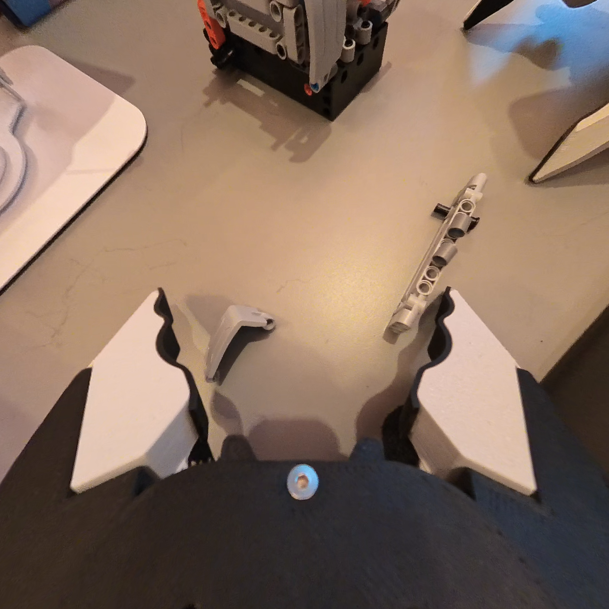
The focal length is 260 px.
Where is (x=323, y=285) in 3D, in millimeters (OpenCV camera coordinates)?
(11, -11, 148)

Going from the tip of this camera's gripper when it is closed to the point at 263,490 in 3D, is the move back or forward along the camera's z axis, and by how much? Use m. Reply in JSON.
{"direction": "back", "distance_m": 0.104}

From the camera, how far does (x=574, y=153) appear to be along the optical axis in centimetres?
13.3

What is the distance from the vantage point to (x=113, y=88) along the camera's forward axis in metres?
0.198

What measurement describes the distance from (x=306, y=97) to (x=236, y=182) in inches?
2.92

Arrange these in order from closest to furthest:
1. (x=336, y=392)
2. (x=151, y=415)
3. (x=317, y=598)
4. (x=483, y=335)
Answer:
(x=317, y=598), (x=151, y=415), (x=483, y=335), (x=336, y=392)

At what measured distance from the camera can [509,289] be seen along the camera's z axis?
139 millimetres

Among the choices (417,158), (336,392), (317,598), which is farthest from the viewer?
(417,158)

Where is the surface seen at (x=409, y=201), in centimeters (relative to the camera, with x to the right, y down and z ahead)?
(6.4, -6.3, 15.6)

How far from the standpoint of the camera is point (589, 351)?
12.0 centimetres

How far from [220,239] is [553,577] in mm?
174

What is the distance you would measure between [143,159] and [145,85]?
6.8cm

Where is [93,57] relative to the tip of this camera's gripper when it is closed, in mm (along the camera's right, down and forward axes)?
(-172, -185, 56)

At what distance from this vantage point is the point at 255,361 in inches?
5.59

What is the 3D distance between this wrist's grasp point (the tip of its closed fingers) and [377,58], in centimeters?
15.6

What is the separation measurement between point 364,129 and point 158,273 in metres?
0.163

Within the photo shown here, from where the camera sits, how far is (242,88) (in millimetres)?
187

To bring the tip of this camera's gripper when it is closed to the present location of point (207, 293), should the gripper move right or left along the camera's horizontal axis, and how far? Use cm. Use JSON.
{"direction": "left", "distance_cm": 5.8}

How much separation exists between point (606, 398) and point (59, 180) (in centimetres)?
33.1

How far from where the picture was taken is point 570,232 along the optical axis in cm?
14.2

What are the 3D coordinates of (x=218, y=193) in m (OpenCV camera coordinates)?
(-0.057, -0.073, 0.169)

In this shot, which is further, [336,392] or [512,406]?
[336,392]

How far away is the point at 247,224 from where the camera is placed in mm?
162

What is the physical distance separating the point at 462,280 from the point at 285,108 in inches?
6.47

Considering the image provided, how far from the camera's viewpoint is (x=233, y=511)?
4.5 cm

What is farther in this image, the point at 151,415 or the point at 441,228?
the point at 441,228
